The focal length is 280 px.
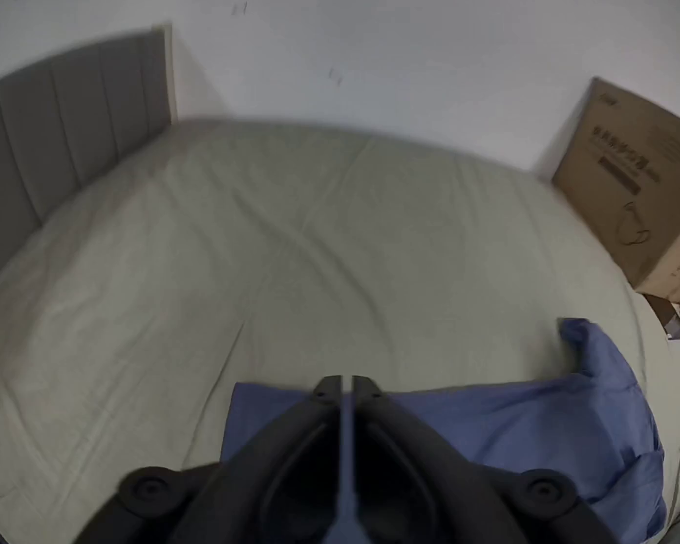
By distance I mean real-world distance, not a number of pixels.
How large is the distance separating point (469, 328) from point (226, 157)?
626 millimetres

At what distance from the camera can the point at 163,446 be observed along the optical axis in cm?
20.1

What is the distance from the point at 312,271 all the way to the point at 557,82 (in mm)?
1069

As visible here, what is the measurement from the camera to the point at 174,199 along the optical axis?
463 mm

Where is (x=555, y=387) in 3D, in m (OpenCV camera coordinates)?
(0.290, 0.162, 0.282)

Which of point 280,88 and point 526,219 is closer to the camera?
point 526,219

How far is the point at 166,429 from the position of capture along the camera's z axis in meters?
0.21

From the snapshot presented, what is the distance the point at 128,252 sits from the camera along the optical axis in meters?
0.36

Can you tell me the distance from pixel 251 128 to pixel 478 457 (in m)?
0.93

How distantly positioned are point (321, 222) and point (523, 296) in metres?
0.36

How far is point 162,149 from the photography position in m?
0.62

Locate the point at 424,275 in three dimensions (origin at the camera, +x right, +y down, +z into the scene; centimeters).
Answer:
(12.7, 0.5, 40.4)

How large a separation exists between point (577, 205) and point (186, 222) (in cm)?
118.0

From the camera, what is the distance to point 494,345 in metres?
0.33

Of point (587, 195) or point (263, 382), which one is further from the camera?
point (587, 195)

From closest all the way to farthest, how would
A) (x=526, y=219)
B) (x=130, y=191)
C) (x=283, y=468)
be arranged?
(x=283, y=468) < (x=130, y=191) < (x=526, y=219)

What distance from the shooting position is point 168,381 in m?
0.25

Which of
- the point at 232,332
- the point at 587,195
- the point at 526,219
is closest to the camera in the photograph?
the point at 232,332

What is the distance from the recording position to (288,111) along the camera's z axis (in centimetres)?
83.0

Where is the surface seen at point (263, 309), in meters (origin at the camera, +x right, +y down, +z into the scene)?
(-0.093, 0.046, 0.328)

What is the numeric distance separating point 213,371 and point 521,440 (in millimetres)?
354

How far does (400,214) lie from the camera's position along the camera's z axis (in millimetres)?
509

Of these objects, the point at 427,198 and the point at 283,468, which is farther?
the point at 427,198
